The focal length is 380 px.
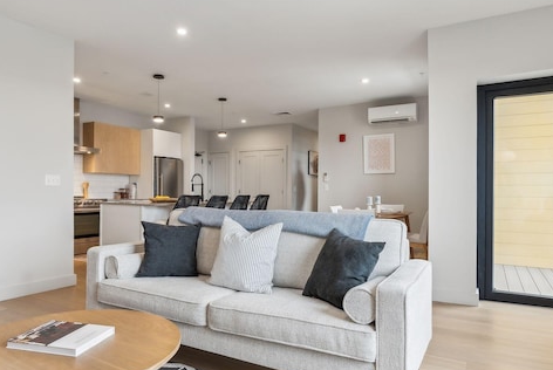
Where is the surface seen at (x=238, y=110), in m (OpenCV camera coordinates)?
(-0.78, -1.52, 7.78)

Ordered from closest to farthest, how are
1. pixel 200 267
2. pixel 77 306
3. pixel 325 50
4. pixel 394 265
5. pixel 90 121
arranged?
pixel 394 265 < pixel 200 267 < pixel 77 306 < pixel 325 50 < pixel 90 121

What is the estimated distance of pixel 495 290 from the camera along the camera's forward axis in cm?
375

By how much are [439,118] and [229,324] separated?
2.89 meters

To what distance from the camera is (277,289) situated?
2.35 meters

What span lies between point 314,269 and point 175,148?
6442 mm

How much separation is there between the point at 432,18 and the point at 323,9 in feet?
3.42

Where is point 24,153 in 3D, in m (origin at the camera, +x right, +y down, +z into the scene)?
(-2.49, -0.31, 3.74)

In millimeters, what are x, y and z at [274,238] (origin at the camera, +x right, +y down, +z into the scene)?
(-12, 332, 2412)

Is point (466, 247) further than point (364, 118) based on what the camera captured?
No

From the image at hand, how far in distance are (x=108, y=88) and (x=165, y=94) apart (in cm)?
89

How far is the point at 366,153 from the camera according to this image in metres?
7.08

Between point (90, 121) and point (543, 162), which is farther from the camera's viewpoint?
point (90, 121)

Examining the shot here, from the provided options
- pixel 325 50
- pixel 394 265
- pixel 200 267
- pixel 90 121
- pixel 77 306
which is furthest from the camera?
pixel 90 121

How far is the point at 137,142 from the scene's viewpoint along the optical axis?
7477 mm

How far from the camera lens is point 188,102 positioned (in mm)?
7029

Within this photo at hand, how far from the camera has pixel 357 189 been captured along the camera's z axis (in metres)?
7.14

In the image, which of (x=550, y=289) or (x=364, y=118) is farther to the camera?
(x=364, y=118)

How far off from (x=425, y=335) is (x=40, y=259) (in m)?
3.68

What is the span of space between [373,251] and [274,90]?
4657 millimetres

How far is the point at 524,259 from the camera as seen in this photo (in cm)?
373

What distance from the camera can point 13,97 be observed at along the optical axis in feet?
12.0

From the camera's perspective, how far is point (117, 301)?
2.40 metres
